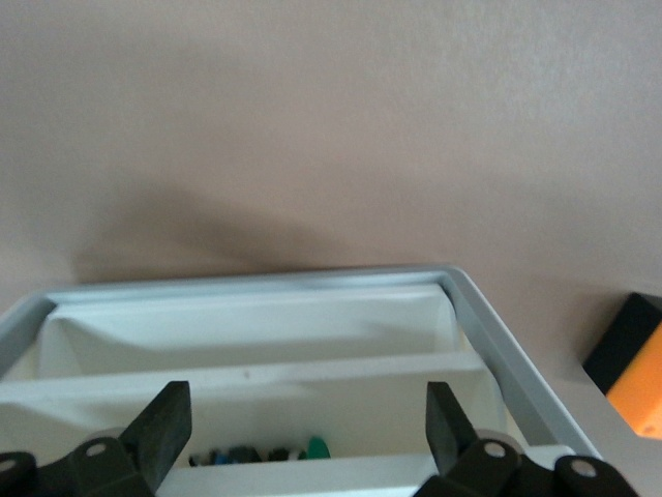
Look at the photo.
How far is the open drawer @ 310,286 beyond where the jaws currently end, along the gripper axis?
101 millimeters
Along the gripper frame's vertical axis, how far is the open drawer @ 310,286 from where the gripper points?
Up 32 millimeters
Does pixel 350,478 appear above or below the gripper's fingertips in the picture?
Below
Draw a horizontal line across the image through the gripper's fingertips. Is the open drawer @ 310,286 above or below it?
Above
